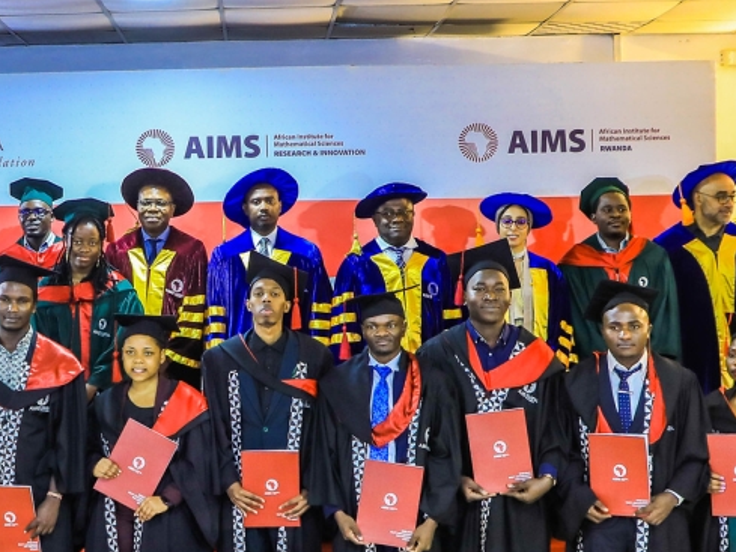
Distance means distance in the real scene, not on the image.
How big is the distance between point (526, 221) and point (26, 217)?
2431 millimetres

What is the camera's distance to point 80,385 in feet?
13.3

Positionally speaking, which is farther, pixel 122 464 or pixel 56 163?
pixel 56 163

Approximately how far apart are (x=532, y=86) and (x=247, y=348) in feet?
11.3

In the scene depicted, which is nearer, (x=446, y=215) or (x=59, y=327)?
(x=59, y=327)

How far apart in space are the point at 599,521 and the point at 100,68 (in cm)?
483

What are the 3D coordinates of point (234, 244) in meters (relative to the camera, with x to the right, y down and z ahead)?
(-0.63, -0.15, 5.48)

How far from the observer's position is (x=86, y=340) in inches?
210

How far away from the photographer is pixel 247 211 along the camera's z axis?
217 inches

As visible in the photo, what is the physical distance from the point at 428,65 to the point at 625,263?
198 centimetres

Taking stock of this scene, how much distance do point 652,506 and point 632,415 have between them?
0.31 m

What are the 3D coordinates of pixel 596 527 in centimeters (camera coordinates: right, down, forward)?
(77, 86, 411)

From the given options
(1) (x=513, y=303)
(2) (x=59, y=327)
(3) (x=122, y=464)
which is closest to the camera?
(3) (x=122, y=464)

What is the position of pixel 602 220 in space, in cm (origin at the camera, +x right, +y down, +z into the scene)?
(111, -26, 594)

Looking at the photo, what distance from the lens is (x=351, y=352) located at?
17.8ft

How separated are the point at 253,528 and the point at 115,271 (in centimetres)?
196

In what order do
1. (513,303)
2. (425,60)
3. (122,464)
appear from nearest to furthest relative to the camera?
(122,464), (513,303), (425,60)

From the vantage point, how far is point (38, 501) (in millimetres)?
3957

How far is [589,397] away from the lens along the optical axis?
4.16m

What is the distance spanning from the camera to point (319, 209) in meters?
6.88

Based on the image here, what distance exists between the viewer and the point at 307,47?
762 cm

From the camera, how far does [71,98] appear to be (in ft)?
22.3

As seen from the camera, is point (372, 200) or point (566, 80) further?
point (566, 80)
